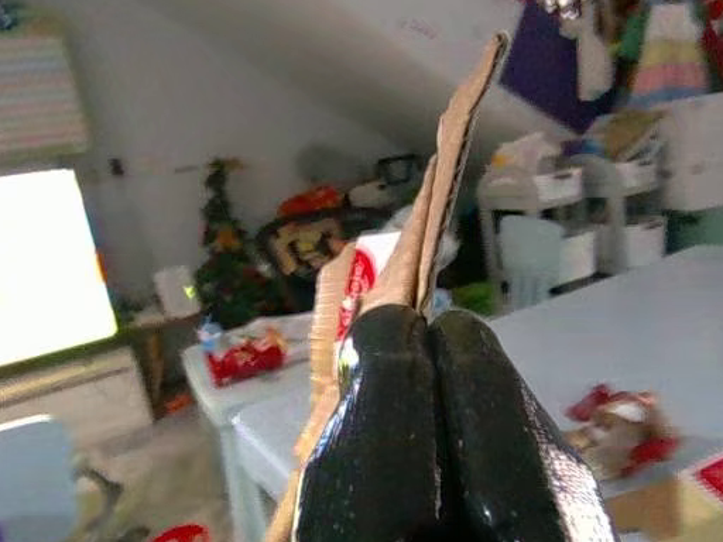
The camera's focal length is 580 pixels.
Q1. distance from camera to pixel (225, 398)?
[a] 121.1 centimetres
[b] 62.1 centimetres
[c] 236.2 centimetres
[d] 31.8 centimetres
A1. a

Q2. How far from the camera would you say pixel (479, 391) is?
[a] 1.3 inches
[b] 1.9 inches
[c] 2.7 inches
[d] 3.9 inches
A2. c

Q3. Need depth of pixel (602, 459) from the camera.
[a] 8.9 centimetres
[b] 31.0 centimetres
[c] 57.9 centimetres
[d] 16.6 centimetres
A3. b

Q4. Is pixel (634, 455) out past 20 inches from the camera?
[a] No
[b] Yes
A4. a

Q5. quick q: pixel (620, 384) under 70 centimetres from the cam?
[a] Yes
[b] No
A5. a

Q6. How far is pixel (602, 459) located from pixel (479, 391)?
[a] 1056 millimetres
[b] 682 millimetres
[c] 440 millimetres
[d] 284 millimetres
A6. d

